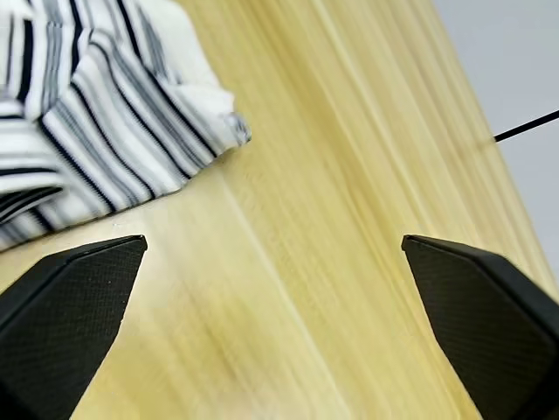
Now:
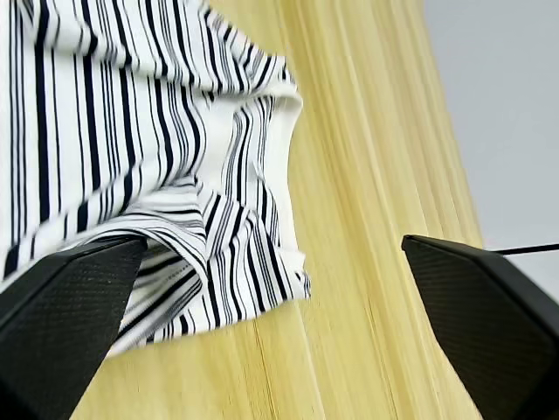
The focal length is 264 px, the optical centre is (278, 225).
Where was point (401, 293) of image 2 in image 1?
[395, 181]
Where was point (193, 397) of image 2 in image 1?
hidden
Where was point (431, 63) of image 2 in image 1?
out of view
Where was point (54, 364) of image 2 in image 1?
on the gripper
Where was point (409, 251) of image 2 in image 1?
on the gripper
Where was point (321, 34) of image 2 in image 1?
out of view
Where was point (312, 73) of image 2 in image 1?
out of view
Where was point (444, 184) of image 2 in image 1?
[432, 60]
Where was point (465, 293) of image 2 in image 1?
on the gripper
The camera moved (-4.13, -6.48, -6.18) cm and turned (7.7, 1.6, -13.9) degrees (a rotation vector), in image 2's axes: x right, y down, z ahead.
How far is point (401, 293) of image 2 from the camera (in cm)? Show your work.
In image 1: (395, 181)
Lens distortion: small
With the camera's turn undone = (395, 181) rotated by (-7.7, -1.6, 13.9) degrees = (388, 245)
Shift in y = 245 − 293 = -48 px
Pixels from centre = 245 − 225 = 20 px
Depth = (focal length × move down − pixels from centre × move ahead) ÷ shift = (264 × (-6.48) − 20 × (-6.18)) ÷ (-48) = (-1710.72 − (-123.6)) ÷ (-48) = -1587.12 ÷ (-48) = 33.1 cm
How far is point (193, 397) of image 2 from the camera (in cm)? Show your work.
In image 1: hidden, so can't triangulate
Depth by eye ≈ 14.1 cm
